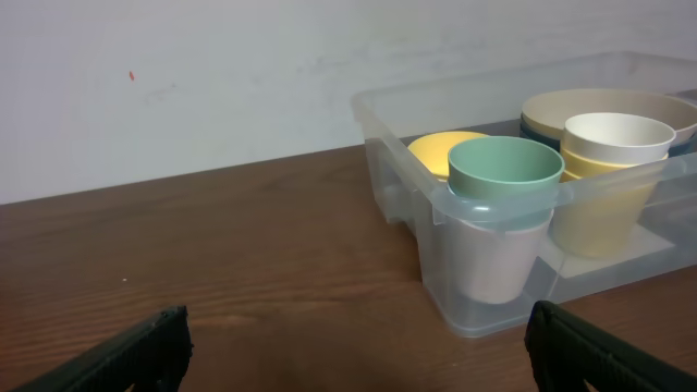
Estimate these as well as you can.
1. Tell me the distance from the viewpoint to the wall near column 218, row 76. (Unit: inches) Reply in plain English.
Along the camera's viewing axis, the wall near column 218, row 76 is 21in out.
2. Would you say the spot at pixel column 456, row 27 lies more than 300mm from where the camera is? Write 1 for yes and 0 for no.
1
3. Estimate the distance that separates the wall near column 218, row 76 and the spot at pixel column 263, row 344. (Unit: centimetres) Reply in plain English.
The wall near column 218, row 76 and the spot at pixel column 263, row 344 sit about 40cm from each other.
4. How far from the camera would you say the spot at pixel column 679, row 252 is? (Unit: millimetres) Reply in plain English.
The distance between the lens and the spot at pixel column 679, row 252 is 298mm.
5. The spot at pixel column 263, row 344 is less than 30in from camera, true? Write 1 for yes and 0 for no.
1
